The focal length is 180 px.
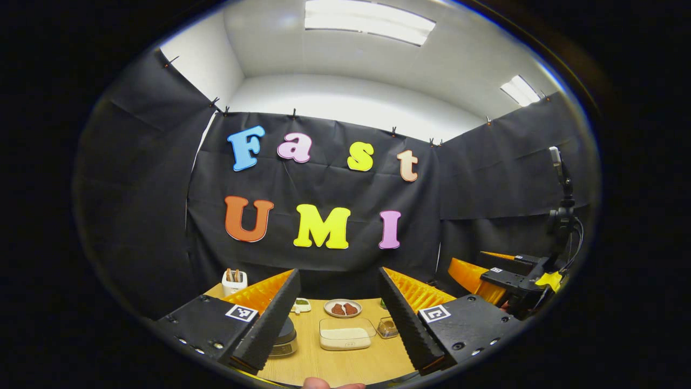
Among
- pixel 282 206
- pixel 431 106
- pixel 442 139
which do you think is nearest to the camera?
pixel 282 206

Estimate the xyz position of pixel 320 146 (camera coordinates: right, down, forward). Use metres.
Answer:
(-0.143, -0.374, 1.077)

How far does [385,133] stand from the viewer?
119.4cm

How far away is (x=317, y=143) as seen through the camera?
3.525 ft

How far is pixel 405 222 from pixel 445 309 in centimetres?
109.3

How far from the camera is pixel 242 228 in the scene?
877 millimetres

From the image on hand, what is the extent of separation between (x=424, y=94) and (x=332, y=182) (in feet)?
6.26

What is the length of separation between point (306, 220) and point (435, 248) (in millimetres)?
912

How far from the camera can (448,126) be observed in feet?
5.09

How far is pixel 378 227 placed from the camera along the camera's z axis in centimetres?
105.4

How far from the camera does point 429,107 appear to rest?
160.4cm

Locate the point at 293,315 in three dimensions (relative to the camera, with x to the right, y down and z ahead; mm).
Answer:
(-211, 578, 556)

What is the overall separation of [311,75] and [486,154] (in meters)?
1.91

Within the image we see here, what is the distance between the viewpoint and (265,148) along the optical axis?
0.99 m

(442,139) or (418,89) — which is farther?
(418,89)

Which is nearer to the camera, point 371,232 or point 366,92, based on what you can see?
point 371,232

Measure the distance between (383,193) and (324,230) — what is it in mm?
459

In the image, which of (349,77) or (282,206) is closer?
(282,206)

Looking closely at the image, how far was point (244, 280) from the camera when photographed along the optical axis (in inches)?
23.62

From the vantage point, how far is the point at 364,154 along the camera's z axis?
113.3 cm

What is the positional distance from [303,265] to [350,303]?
0.37m

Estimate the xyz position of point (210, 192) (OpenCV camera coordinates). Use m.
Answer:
(-0.823, -0.036, 0.839)

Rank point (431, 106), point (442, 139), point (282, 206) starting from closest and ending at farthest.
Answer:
1. point (282, 206)
2. point (442, 139)
3. point (431, 106)
